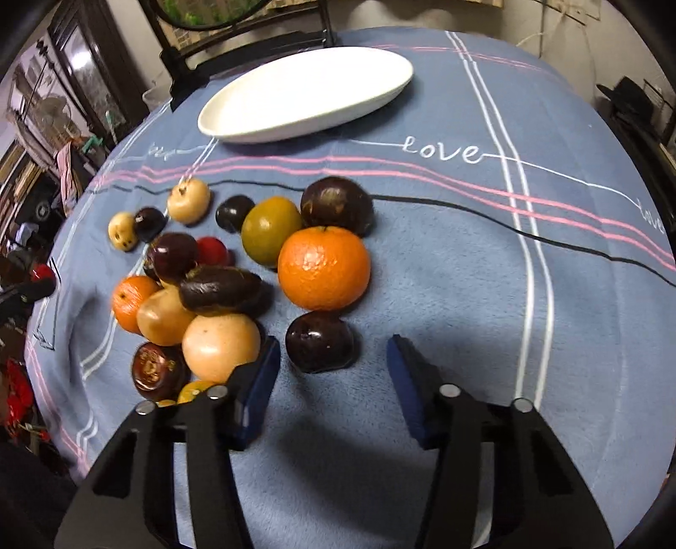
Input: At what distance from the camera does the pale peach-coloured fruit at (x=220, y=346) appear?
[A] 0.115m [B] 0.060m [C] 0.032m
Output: A
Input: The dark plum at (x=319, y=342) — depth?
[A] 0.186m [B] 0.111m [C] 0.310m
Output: B
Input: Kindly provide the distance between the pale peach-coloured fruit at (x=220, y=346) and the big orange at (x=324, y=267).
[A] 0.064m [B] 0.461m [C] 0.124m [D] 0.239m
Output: A
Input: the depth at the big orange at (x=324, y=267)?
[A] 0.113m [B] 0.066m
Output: A
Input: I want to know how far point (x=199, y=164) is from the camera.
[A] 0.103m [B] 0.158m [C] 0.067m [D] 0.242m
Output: D
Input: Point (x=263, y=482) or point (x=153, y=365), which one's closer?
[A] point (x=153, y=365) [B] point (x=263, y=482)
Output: B
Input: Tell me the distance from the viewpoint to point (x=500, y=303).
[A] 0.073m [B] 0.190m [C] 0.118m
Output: C
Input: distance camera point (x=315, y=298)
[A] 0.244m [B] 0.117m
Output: B
